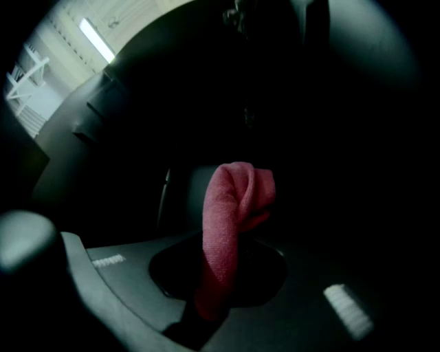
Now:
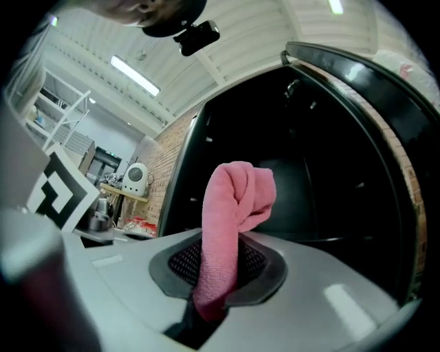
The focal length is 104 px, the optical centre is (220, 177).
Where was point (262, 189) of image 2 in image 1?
moved
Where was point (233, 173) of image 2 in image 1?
moved
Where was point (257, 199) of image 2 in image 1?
moved
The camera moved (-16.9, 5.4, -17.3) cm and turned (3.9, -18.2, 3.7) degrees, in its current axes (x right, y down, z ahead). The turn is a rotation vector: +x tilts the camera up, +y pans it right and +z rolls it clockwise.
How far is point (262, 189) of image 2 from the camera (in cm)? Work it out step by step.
Same point in image 1: it moved, so can't triangulate
Depth ≈ 10.4 cm
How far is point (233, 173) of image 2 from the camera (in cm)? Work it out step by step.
Same point in image 1: it moved, so can't triangulate
Depth ≈ 9.6 cm
